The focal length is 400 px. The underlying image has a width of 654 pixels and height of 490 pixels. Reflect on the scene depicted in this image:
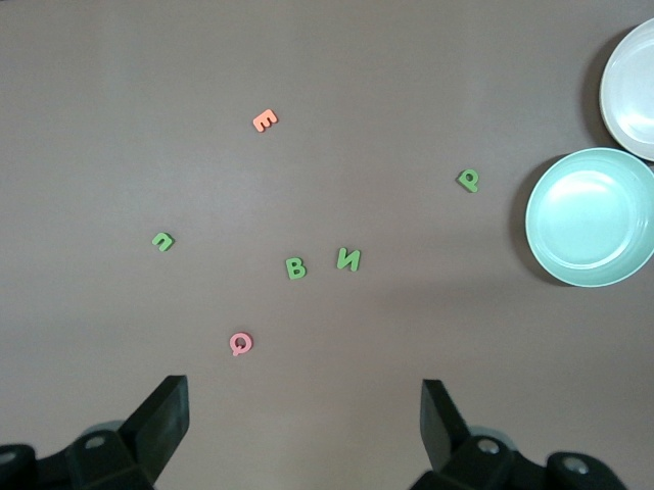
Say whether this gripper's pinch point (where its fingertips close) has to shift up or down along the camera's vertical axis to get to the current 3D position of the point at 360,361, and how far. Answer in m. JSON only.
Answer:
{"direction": "down", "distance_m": 0.113}

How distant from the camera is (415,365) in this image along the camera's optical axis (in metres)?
0.615

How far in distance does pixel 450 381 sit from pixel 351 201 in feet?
1.050

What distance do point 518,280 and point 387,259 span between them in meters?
0.202

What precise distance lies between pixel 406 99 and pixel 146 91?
0.379m

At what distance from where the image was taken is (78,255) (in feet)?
1.977

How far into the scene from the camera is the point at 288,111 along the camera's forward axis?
0.576 metres

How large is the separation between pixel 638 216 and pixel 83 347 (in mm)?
865

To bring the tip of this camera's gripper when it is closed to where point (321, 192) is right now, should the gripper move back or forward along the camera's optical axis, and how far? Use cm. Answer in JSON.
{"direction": "forward", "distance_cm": 42.4}

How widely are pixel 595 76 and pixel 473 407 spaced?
528 millimetres

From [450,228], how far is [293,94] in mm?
303

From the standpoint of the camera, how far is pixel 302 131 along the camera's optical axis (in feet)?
1.899

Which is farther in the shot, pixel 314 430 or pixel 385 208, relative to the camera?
pixel 314 430

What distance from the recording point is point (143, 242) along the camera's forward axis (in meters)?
0.599

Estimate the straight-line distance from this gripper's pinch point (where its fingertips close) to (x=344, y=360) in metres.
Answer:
0.466

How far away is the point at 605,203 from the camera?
57.9cm

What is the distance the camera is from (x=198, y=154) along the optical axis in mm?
584

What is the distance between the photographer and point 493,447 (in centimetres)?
10.3

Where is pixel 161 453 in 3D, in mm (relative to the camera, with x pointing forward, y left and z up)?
(128, 55, -67)

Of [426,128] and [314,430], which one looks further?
[314,430]

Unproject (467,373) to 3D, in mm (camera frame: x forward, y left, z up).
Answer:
(616, -214, -193)

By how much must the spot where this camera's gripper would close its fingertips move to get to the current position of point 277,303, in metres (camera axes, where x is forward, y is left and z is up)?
(0.443, 0.070, -0.021)

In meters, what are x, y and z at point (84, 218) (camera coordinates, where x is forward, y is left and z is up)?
(0.596, 0.373, 0.046)

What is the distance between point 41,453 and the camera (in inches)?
25.15
